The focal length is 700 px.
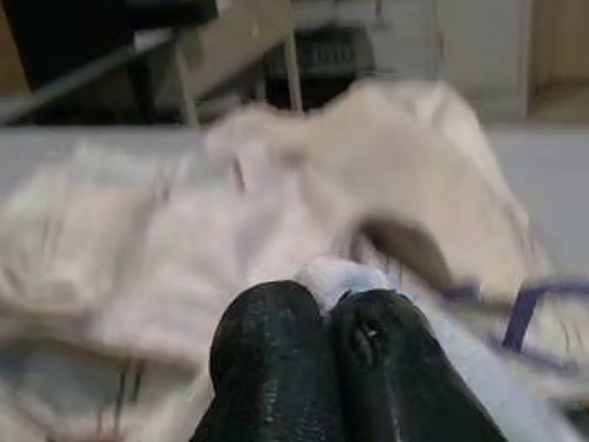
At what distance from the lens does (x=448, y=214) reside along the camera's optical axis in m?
0.40

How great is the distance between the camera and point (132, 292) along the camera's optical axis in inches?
11.87

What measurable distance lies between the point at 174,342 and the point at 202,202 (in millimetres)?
137

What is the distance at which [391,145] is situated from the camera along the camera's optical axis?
465mm

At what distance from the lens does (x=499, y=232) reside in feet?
1.26

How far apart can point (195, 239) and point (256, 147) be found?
146 mm

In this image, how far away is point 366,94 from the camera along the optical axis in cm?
53.8

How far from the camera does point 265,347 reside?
75 mm

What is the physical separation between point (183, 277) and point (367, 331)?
247 mm

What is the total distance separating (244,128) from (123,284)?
0.818 ft

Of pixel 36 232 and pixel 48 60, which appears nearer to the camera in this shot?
pixel 36 232

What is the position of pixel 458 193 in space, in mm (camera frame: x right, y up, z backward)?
(98, 16, -423)

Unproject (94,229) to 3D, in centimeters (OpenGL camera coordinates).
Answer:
(-10.0, -0.5, -34.5)

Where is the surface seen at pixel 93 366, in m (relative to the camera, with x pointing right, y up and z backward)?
(-0.081, -0.059, -0.273)

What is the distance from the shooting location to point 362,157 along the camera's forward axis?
0.45 meters

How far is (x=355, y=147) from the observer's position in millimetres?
461

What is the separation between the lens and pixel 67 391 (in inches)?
10.41

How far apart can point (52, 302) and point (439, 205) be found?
23.5cm

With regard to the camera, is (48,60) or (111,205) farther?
(48,60)
